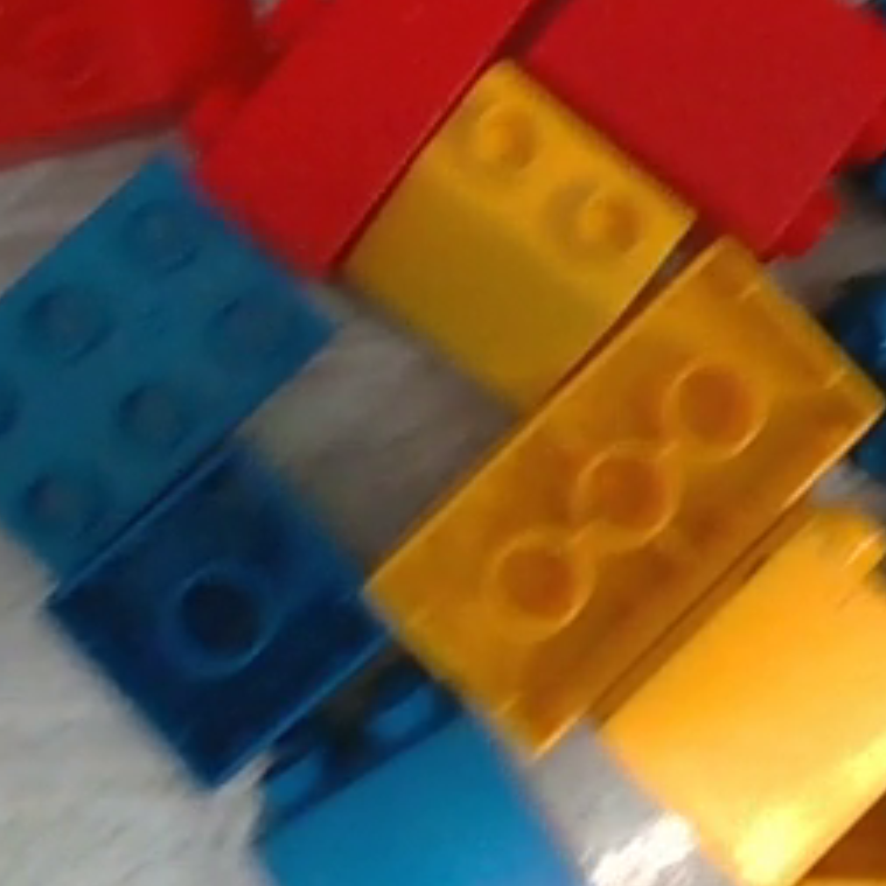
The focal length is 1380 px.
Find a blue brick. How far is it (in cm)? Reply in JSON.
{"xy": [418, 870], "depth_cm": 16.4}
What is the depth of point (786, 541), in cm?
17.0
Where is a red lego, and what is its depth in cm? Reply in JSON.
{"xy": [723, 64], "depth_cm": 16.8}
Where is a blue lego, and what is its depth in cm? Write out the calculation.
Location: (155, 327)
Edges: (24, 273), (198, 461)
Size in the image = sqrt((198 - 24)^2 + (461 - 273)^2) = 256 px
Real size ≈ 3.2 cm
Distance = focal length * real size / size in the image = 1380 * 3.2 / 256 = 17.2 cm
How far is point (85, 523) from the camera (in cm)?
17.3
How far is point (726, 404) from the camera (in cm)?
17.9
